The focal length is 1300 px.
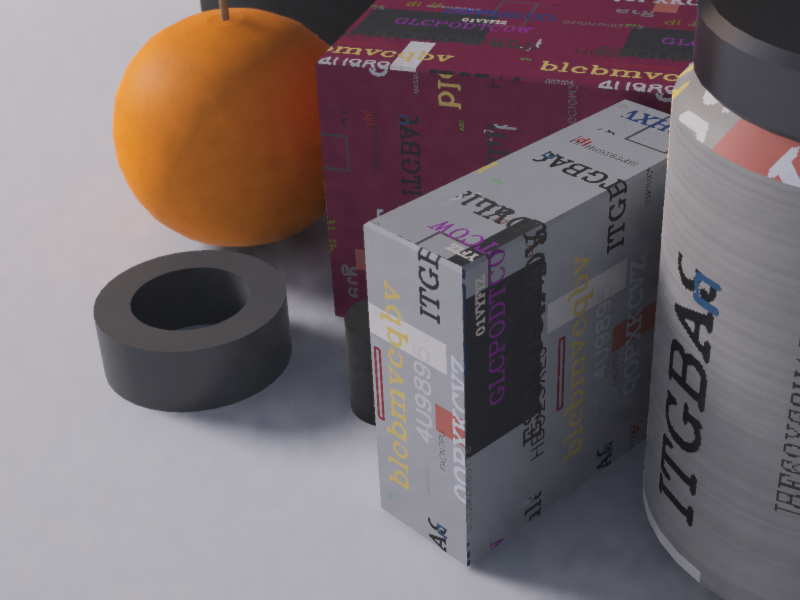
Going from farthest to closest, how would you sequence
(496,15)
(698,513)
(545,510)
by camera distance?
(496,15) → (545,510) → (698,513)

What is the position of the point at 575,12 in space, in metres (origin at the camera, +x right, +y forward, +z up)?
(0.048, 0.355, 0.078)

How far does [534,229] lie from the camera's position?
0.258 m

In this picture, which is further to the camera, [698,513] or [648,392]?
[648,392]

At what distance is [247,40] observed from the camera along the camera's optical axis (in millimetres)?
375

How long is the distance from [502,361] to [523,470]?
0.033m

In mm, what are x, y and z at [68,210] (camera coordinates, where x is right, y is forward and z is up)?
(-111, 438, 30)

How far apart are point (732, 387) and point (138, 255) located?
223mm

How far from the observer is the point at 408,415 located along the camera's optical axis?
279 millimetres

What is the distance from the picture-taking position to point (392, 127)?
336mm

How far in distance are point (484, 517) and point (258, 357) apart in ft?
0.281

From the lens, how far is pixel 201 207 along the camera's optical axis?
14.87 inches

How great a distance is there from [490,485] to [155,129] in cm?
15.6

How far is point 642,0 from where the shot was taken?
36.1 centimetres

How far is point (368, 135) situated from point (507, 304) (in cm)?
9.6

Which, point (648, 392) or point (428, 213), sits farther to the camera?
point (648, 392)

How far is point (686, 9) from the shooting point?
0.353 metres

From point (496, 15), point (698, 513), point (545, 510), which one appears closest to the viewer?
point (698, 513)

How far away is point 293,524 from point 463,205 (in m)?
0.087

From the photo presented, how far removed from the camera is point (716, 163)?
227 millimetres

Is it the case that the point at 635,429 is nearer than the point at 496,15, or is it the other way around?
the point at 635,429

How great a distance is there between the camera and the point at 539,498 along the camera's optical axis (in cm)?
29.6

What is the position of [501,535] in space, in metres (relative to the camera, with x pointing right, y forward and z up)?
(0.023, 0.290, -0.052)
